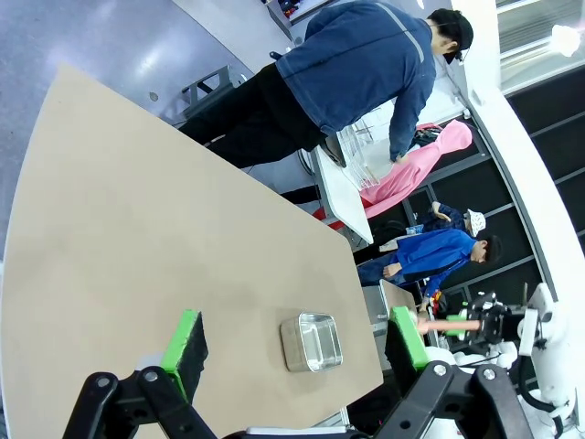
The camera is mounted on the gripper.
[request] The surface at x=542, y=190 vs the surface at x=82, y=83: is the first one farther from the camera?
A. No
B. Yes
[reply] B.
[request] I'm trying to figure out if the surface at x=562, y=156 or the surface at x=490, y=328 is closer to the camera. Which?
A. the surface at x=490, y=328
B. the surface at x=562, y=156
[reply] A.
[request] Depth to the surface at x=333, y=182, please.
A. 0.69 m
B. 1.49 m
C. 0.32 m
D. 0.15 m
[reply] B.
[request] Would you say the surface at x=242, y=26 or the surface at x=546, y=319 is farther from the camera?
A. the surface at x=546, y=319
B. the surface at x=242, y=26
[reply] B.
